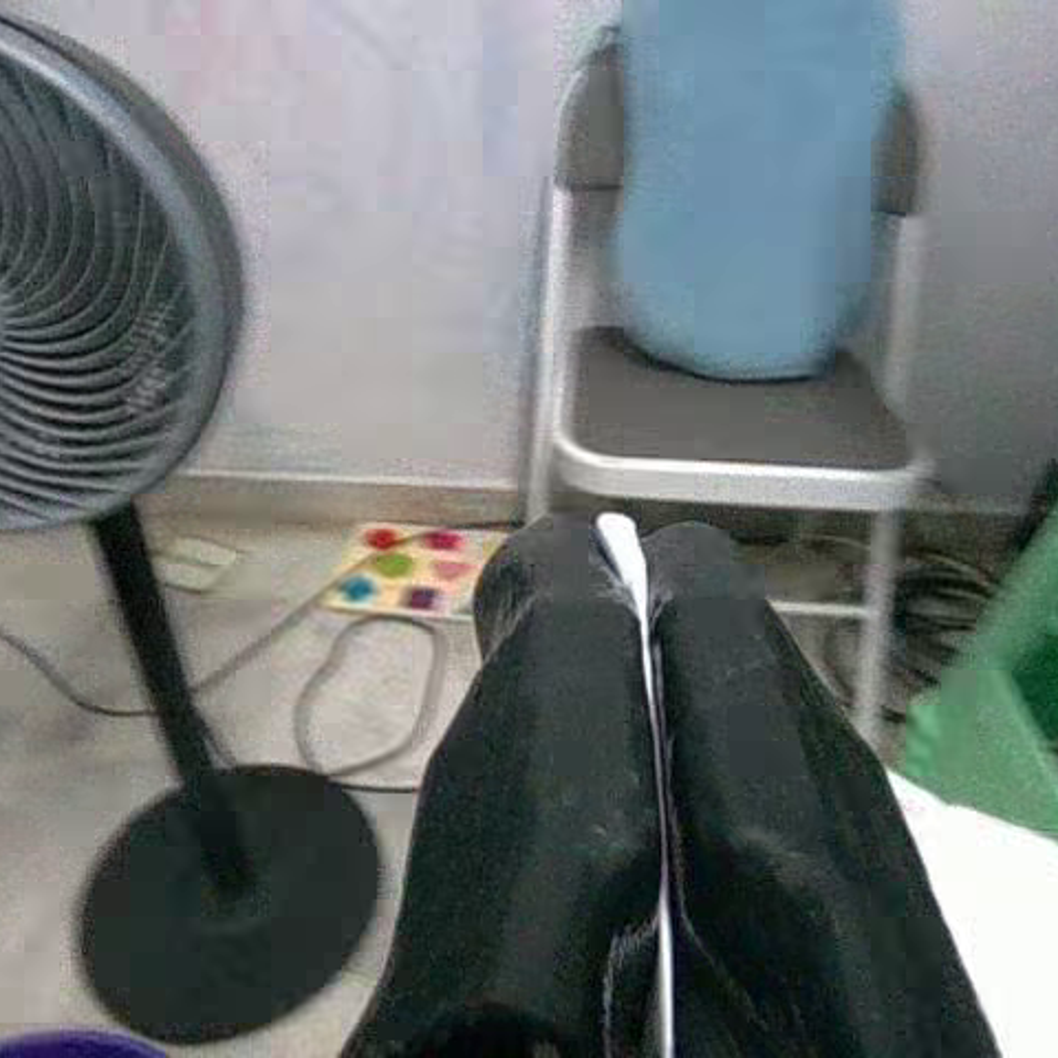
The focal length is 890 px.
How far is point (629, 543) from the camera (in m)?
0.094
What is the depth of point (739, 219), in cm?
90.7
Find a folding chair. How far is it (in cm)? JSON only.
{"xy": [730, 430], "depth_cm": 85.4}
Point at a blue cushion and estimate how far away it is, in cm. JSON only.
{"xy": [757, 179], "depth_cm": 90.0}
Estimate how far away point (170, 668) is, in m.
0.699
